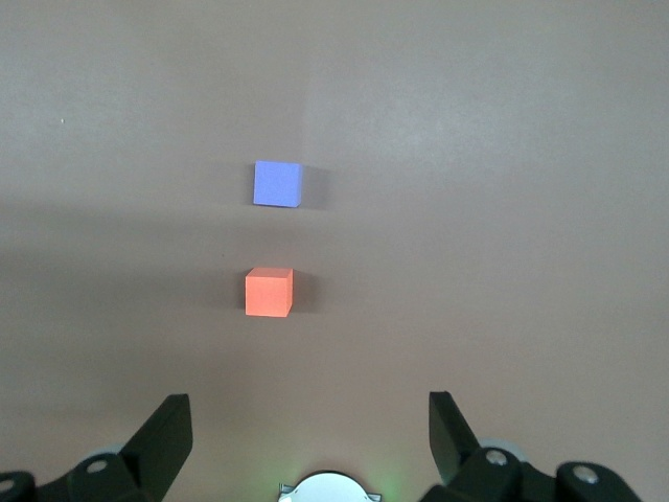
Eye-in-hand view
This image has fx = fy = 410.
[request] Find the purple block and give the pixel.
[reply] column 279, row 183
[request] The spot at pixel column 604, row 384 is how far from the spot at pixel column 151, row 140? Don't use digits.
[reply] eighty-four centimetres
